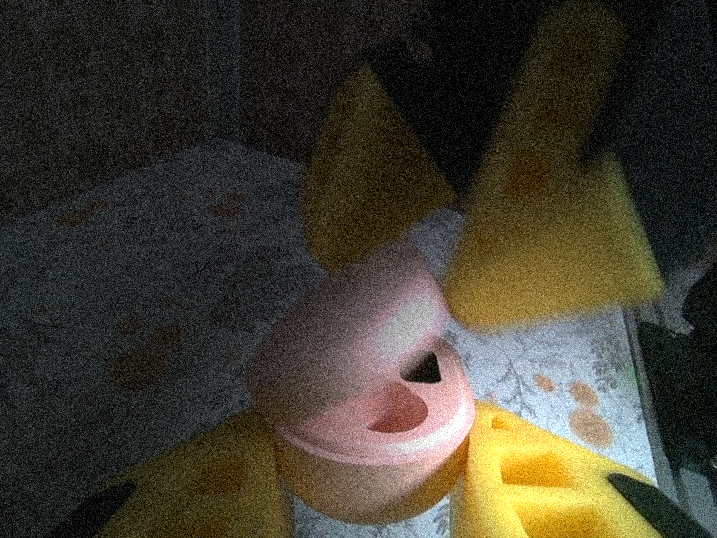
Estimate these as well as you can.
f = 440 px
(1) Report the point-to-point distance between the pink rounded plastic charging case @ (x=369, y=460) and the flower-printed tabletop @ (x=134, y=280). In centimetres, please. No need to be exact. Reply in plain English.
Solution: Approximately 45 centimetres.
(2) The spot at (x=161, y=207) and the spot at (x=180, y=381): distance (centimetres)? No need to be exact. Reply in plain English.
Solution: About 30 centimetres apart.
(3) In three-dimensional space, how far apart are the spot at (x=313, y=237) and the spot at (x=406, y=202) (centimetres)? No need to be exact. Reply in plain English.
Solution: It's about 4 centimetres.
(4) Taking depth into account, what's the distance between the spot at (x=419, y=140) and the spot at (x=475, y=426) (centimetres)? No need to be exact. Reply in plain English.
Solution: Roughly 10 centimetres.
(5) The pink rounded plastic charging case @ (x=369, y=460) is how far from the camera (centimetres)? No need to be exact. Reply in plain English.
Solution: About 7 centimetres.
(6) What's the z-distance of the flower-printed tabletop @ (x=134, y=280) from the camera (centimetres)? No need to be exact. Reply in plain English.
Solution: The depth is 45 centimetres.
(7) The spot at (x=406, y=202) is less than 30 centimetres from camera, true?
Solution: yes
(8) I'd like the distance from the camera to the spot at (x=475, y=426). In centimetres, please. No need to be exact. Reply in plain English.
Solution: The spot at (x=475, y=426) sits about 8 centimetres away.
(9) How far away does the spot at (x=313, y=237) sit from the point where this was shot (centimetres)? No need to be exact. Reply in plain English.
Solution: Around 13 centimetres.
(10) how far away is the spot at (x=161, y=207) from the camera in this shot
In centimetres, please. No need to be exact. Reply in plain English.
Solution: It's 58 centimetres away.
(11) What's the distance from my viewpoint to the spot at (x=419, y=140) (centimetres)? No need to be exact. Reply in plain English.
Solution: That's 15 centimetres.
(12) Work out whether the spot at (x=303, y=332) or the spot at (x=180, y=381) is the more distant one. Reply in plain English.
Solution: The spot at (x=180, y=381) is further.
